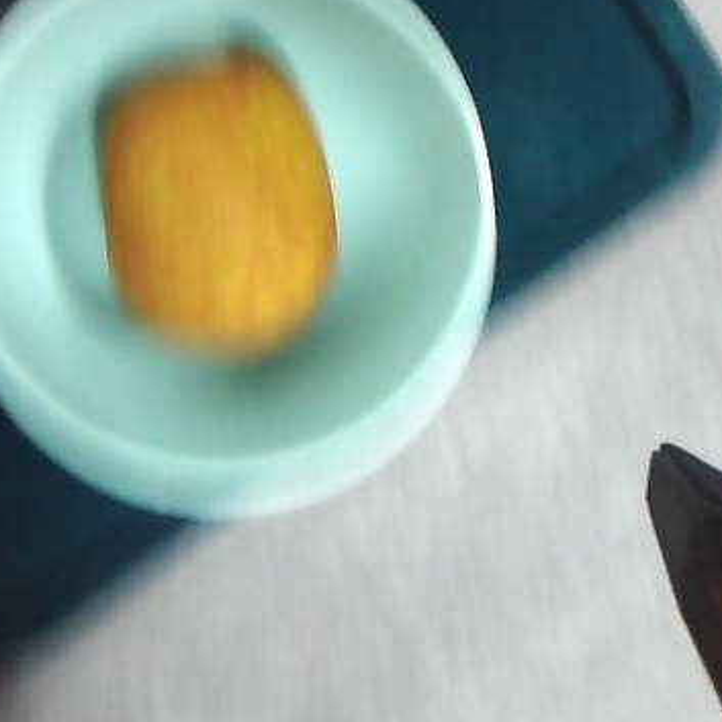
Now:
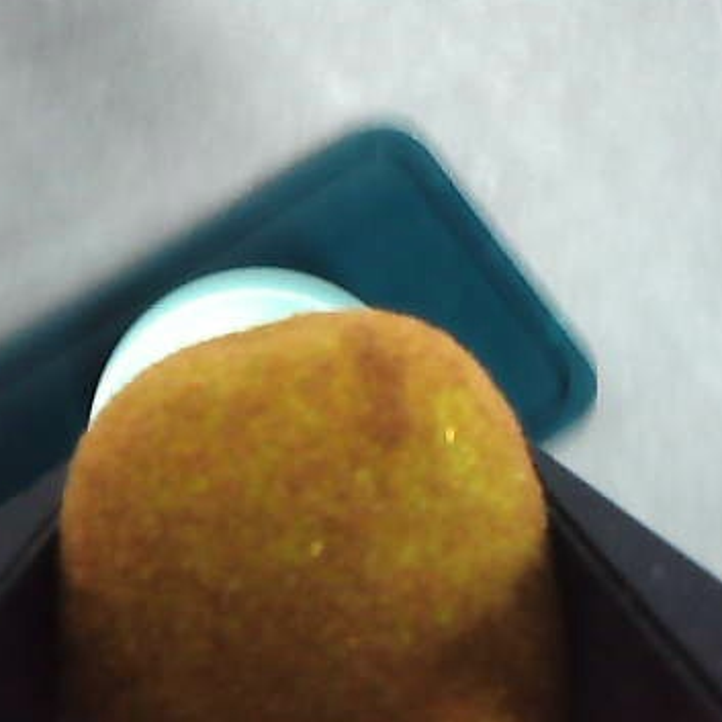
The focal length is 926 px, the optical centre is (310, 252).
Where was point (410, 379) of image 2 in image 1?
moved
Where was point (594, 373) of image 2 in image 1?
out of view
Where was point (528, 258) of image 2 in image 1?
out of view
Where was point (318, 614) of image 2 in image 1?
moved
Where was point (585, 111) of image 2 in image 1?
out of view
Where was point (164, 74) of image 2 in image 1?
out of view
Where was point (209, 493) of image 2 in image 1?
moved
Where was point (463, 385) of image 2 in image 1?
moved
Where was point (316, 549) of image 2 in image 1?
moved
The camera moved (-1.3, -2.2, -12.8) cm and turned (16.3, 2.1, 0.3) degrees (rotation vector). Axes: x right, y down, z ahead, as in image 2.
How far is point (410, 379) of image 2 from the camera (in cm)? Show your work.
In image 1: it moved, so can't triangulate
Depth by eye ≈ 10.0 cm
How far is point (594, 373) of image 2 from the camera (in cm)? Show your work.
In image 1: out of view, so can't triangulate
Depth by eye ≈ 40.7 cm
